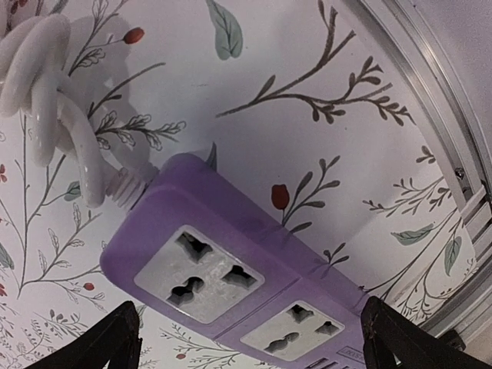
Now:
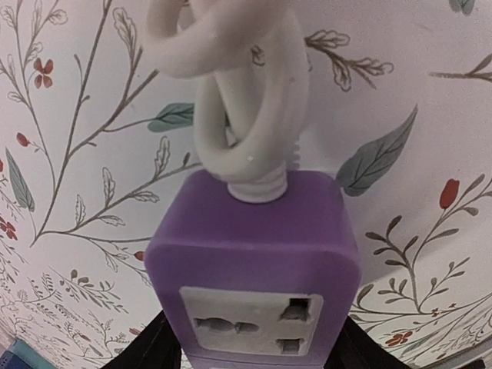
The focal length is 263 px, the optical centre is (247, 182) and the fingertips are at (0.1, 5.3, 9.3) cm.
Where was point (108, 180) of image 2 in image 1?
[53, 236]
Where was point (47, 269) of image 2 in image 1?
[33, 315]
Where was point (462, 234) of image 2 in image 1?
[319, 224]
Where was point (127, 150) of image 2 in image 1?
[57, 215]
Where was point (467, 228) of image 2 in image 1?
[321, 219]
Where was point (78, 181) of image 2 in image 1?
[36, 240]
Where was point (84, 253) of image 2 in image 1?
[54, 293]
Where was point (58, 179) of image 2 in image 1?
[24, 241]
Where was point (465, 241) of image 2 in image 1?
[327, 230]
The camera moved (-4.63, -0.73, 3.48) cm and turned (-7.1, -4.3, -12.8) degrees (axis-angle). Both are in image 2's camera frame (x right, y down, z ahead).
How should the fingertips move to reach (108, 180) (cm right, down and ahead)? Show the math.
In image 1: (53, 236)
Lens distortion: too large to triangulate
Depth by eye ≈ 8.3 cm
Right of the camera ≈ -4.8 cm
Down from the camera ≈ -0.1 cm
Offset = (right, down, depth) - fingertips = (-4.8, -0.1, 8.3) - (0.1, 5.3, 9.3) = (-4.9, -5.4, -1.0) cm
Would closing now pinch that exact spot? no
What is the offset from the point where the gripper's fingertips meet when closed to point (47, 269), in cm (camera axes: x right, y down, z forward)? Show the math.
In image 1: (33, 315)
Lens distortion: too large to triangulate
Depth by eye ≈ 12.1 cm
Right of the camera ≈ -12.1 cm
Down from the camera ≈ 5.2 cm
Offset = (right, down, depth) - fingertips = (-12.1, 5.2, 12.1) - (0.1, 5.3, 9.3) = (-12.2, -0.1, 2.8) cm
Would closing now pinch that exact spot? no
